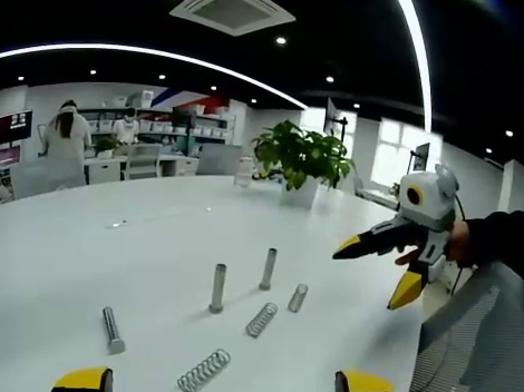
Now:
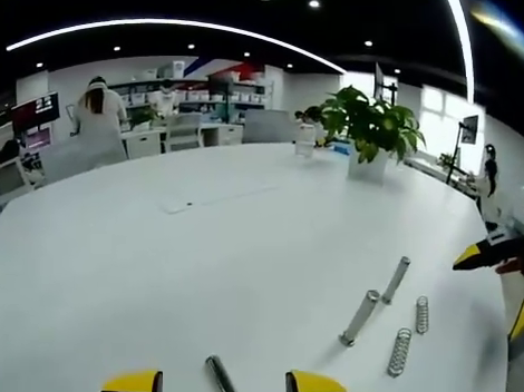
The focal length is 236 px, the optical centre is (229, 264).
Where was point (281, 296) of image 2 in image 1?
[171, 280]
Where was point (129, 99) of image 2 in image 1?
[97, 125]
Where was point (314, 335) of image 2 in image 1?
[188, 304]
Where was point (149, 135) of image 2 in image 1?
[111, 163]
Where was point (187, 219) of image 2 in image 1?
[119, 232]
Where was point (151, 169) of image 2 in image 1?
[103, 193]
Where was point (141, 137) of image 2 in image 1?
[102, 165]
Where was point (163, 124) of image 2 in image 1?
[124, 153]
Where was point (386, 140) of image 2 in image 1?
[314, 168]
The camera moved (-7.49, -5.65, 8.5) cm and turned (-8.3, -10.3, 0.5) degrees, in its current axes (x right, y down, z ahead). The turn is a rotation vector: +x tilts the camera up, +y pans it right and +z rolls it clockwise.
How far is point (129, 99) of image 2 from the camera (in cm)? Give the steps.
In image 1: (97, 125)
Lens distortion: too large to triangulate
Depth ≈ 376.6 cm
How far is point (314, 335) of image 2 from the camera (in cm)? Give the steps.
In image 1: (188, 304)
Lens distortion: too large to triangulate
Depth ≈ 19.6 cm
